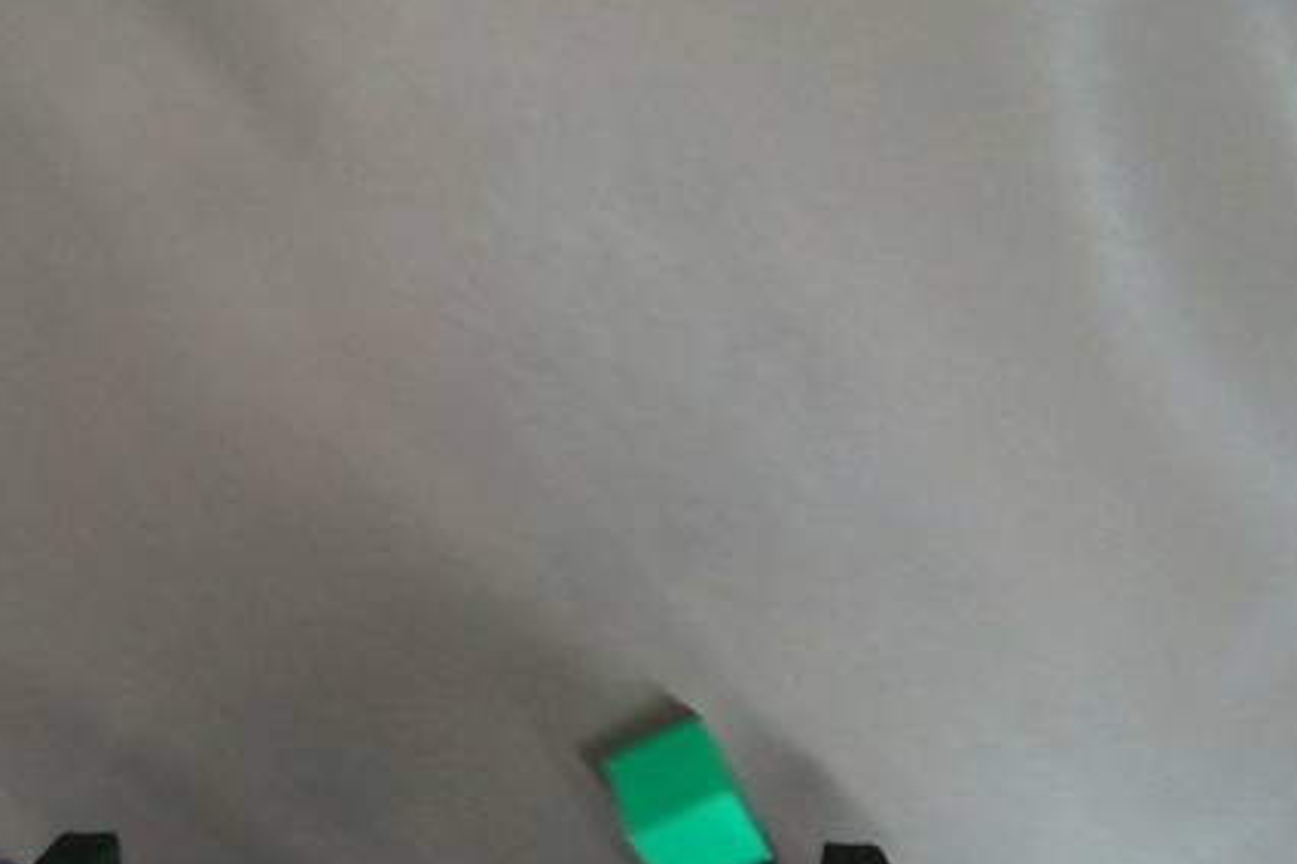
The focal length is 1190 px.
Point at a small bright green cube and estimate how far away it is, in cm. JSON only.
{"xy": [691, 822], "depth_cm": 36.0}
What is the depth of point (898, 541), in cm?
36.2
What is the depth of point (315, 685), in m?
0.346
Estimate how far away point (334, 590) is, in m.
0.332
